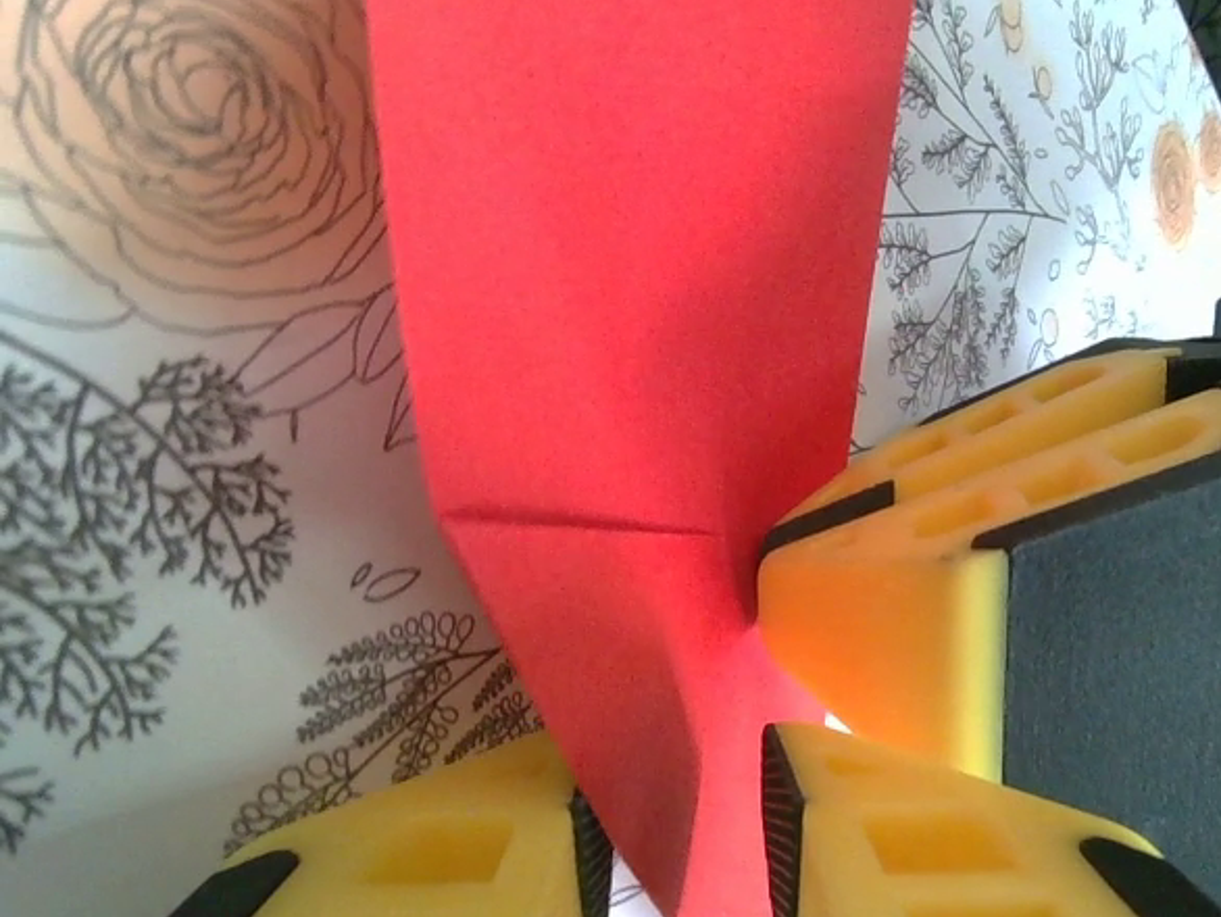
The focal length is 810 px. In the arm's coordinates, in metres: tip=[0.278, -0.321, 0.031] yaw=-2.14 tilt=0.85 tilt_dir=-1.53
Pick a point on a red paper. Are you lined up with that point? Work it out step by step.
Red paper: pixel (636, 151)
Going straight down, the gripper lands at: (689, 756)
Offset right in the image ≈ -0.001 m
Offset up in the image ≈ 0.070 m
Image right, in the arm's axes = (cos(yaw), sin(yaw)) = (cos(-2.14), sin(-2.14)) = (-0.539, -0.842)
Image up, in the arm's axes = (-sin(yaw), cos(yaw)) = (0.842, -0.539)
Move = offset right × image right + offset up × image up = -0.001 × (-0.539, -0.842) + 0.070 × (0.842, -0.539) = (0.059, -0.037) m
New position = tip + move = (0.278, -0.321) + (0.059, -0.037) = (0.337, -0.358) m
Length of the move = √(0.059² + (-0.037)²) = 0.070 m
Lined up (within 0.02 m)? 0.070 ≥ 0.02, so no
